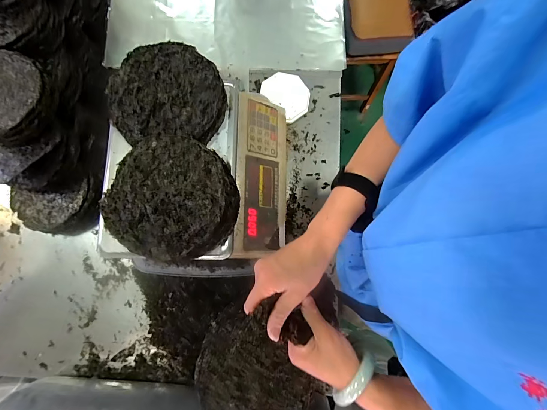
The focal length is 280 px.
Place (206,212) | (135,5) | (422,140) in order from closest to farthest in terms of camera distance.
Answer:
(422,140) → (206,212) → (135,5)

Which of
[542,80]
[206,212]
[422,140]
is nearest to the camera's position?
[542,80]

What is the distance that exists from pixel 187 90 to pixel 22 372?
834 millimetres

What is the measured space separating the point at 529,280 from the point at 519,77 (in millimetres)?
135

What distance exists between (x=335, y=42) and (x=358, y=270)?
69.0 centimetres

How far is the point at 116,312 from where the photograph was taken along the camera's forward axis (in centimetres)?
73.3

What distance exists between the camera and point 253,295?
1.073ft

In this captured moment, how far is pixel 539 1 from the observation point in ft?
0.551

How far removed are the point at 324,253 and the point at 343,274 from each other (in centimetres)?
18.0

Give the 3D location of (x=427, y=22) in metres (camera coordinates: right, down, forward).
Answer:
(0.706, -0.840, 1.288)

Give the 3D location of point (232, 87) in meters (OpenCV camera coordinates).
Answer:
(-0.074, -0.213, 0.510)

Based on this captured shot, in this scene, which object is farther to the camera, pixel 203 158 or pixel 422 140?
pixel 203 158

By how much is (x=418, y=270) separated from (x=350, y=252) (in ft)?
0.710

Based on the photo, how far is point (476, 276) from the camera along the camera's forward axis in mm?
205

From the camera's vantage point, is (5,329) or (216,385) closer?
(216,385)

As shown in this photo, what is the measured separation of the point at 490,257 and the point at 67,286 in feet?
2.999

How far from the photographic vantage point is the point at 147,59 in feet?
1.643

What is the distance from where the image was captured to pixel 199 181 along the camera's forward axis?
449mm

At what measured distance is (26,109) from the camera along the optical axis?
0.614 m

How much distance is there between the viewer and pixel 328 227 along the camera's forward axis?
1.124ft

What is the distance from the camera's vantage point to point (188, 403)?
0.617 m

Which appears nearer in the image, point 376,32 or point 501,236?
point 501,236

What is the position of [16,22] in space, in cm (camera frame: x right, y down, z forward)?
(-59.3, -42.2, 64.7)
